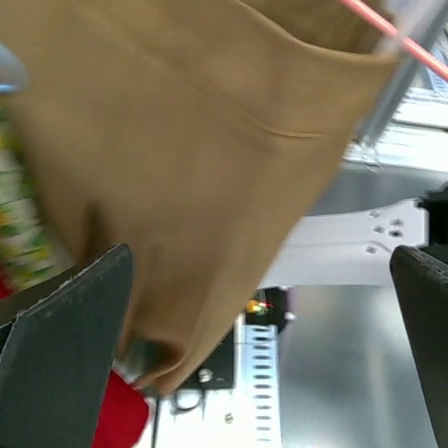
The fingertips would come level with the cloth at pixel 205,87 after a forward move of 0.088 m.
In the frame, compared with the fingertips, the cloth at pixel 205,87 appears higher.
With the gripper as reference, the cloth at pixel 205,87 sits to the left.
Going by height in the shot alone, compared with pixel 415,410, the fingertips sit higher.
